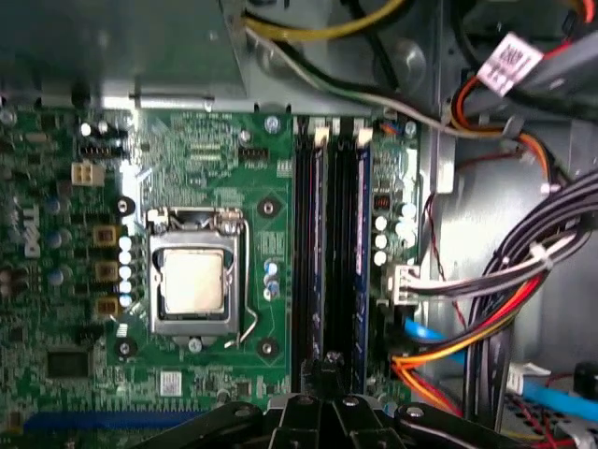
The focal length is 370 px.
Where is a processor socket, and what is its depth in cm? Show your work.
Pixel: (192, 282)
Endpoints: (193, 249), (193, 313)
Apparent size = 313 - 249 = 64 px
Actual size ≈ 3.4 cm
Depth = focal length × actual size / apparent size = 370 × 3.4 / 64 = 19.7 cm
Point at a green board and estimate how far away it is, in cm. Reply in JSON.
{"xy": [216, 159], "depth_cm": 19.3}
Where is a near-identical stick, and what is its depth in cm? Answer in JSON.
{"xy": [363, 243], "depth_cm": 18.0}
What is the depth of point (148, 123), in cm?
19.0
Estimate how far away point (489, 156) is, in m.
0.213
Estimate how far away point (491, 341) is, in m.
0.154
